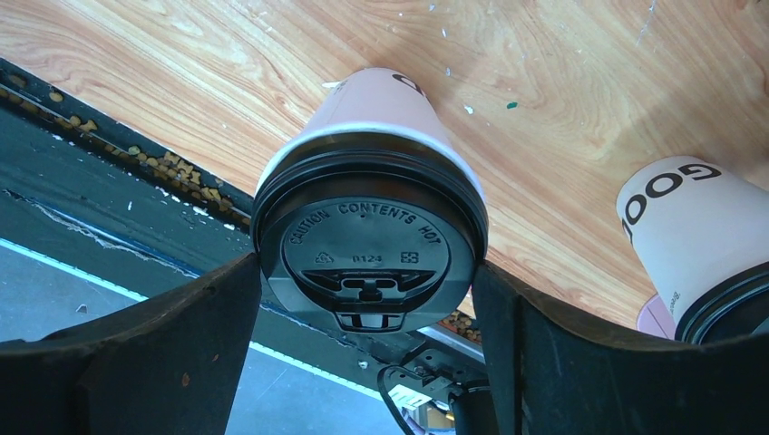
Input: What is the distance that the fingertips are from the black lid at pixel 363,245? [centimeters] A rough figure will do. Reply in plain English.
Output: Estimated at 2 cm.
